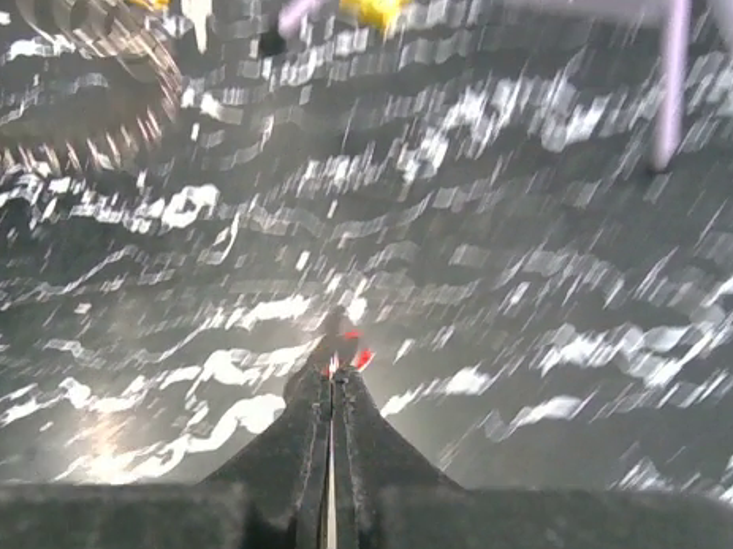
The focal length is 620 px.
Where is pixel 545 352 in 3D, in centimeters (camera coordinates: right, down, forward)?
(13.9, 6.1, 48.7)

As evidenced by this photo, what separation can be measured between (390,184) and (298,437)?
0.421m

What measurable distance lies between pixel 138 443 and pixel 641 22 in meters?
0.565

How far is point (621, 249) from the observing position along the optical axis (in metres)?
0.521

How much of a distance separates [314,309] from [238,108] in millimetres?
177

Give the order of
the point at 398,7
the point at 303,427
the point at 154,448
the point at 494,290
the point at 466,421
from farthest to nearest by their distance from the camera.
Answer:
1. the point at 398,7
2. the point at 494,290
3. the point at 466,421
4. the point at 154,448
5. the point at 303,427

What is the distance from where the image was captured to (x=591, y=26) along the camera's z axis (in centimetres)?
57.8

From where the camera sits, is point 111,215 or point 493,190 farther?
point 493,190

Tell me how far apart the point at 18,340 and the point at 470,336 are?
0.334 metres

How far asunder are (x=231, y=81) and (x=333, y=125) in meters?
0.091

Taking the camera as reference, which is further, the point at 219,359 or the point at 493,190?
the point at 493,190

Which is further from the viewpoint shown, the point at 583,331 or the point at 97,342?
the point at 583,331

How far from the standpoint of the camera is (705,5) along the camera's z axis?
60.2cm

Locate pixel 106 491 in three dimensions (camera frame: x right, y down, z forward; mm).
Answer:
(-14, 12, 32)

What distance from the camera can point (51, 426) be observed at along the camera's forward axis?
420mm

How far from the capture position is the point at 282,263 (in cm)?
47.6

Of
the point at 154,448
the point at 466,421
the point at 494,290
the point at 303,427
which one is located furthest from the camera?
the point at 494,290

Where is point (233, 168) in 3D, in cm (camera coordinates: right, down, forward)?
(-10.5, -8.4, 49.1)

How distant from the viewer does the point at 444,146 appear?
52.3 centimetres

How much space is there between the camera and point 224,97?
50.6 cm

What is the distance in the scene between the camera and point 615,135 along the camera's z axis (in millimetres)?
550

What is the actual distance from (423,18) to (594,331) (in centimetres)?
30.5

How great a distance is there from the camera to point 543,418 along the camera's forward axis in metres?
0.473
